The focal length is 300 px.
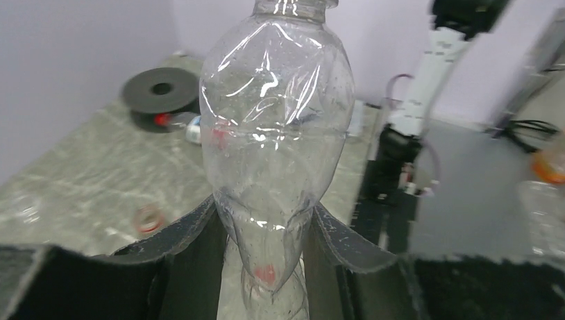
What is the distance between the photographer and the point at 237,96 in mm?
88

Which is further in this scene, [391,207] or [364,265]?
[391,207]

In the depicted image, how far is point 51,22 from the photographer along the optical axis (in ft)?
2.056

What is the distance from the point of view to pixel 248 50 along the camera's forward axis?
8.7 cm

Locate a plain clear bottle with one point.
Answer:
(273, 132)

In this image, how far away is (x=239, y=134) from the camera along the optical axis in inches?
3.47

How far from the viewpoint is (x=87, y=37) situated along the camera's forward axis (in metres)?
0.711

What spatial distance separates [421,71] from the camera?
50.2 cm

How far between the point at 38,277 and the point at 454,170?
0.818 metres

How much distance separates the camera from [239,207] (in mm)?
95

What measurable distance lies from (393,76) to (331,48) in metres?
0.838

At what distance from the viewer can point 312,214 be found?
0.355 feet

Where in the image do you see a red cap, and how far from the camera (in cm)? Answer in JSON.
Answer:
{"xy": [162, 119], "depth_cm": 73.1}

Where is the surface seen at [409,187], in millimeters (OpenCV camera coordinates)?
(287, 61, 677)

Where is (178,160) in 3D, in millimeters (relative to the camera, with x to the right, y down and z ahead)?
(-242, 0, 695)

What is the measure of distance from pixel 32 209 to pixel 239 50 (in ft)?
2.322

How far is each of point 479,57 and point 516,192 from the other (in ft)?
1.099

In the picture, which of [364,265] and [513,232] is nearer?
[364,265]

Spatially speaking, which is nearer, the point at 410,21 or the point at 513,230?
the point at 513,230
